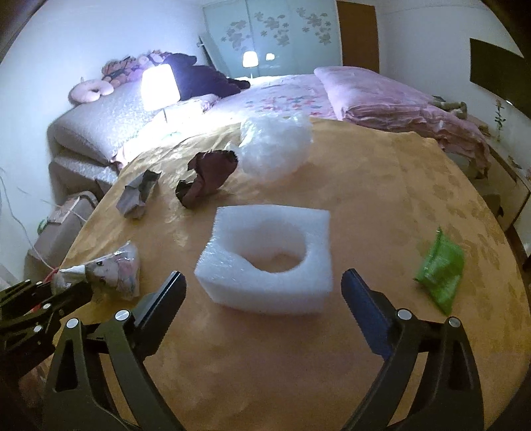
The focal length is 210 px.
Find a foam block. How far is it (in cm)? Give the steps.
Pixel: (248, 232)
Endpoints: (201, 255), (331, 263)
Size in the image = √((331 - 201)² + (263 - 255)²) = 130 px
Real size ≈ 7.4 cm
Depth = focal length · real size / size in the image = 210 · 7.4 / 130 = 12.0 cm
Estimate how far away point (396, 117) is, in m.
0.550
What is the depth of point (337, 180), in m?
0.216
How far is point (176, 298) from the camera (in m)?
0.095
